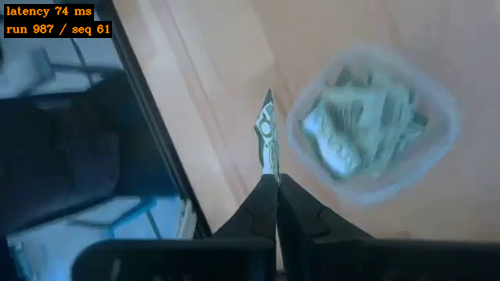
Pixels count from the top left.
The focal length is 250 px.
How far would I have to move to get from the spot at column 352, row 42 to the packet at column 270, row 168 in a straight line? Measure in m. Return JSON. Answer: {"result_m": 0.142}
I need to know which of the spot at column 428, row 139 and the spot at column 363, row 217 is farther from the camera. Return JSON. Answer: {"result": "spot at column 363, row 217"}
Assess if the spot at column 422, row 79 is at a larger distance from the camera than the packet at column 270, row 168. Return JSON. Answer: {"result": true}
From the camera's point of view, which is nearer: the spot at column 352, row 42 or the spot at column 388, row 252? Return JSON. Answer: {"result": "spot at column 388, row 252"}
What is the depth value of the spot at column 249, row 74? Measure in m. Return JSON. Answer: {"result_m": 0.250}
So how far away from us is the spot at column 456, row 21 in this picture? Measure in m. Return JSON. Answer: {"result_m": 0.155}
